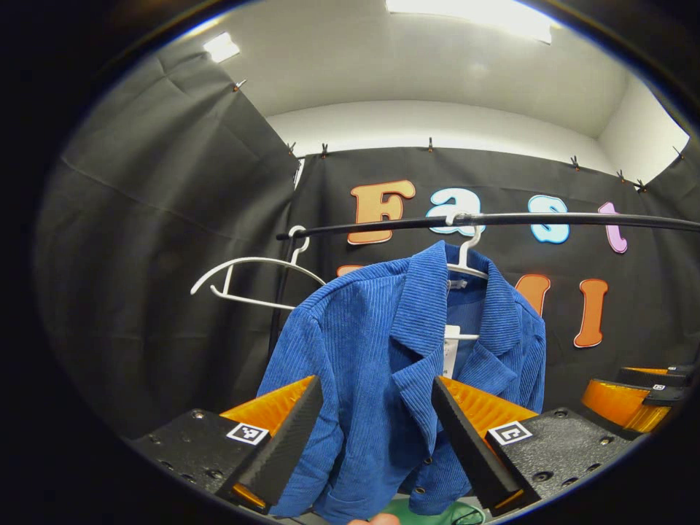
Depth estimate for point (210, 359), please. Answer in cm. 55.0 centimeters
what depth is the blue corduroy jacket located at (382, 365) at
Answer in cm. 20.0 centimeters
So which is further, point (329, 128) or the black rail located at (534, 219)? Point (329, 128)
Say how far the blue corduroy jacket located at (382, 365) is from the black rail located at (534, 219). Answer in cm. 26.8 centimeters
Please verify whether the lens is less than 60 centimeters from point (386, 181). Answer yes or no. No
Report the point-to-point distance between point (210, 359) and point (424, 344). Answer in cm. 65.0 centimeters
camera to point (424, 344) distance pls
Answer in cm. 20.3 centimeters
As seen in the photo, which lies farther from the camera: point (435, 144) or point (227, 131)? Point (435, 144)
